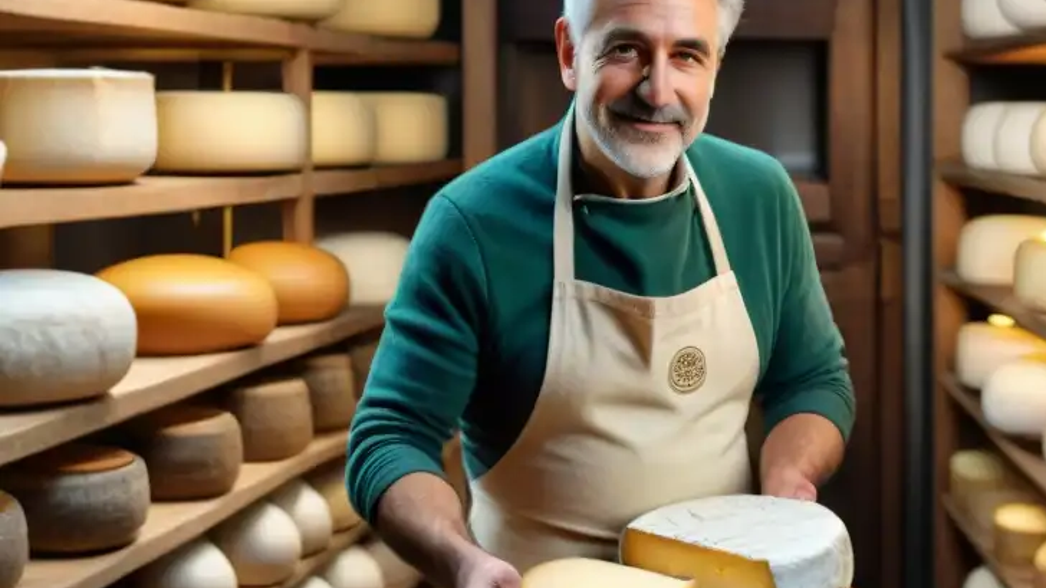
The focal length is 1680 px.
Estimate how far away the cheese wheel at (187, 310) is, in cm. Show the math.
Edge pixels: (97, 273), (276, 325)
Real size ≈ 28.3 cm
Size in pixels = √((276 − 97)² + (325 − 273)²) = 186 px
Depth = focal length × real size ÷ size in pixels = 1680 × 28.3 ÷ 186 = 255.6 cm
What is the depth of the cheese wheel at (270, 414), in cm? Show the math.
Edge pixels: (228, 406), (312, 406)
Real size ≈ 14.2 cm
Size in pixels = 312 − 228 = 84 px
Depth = focal length × real size ÷ size in pixels = 1680 × 14.2 ÷ 84 = 284.0 cm
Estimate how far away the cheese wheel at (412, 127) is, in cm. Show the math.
Edge pixels: (372, 127), (449, 127)
Real size ≈ 17.3 cm
Size in pixels = 449 − 372 = 77 px
Depth = focal length × real size ÷ size in pixels = 1680 × 17.3 ÷ 77 = 377.5 cm
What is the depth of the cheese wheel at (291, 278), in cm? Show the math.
Edge pixels: (230, 260), (341, 260)
Real size ≈ 19.9 cm
Size in pixels = 341 − 230 = 111 px
Depth = focal length × real size ÷ size in pixels = 1680 × 19.9 ÷ 111 = 301.2 cm
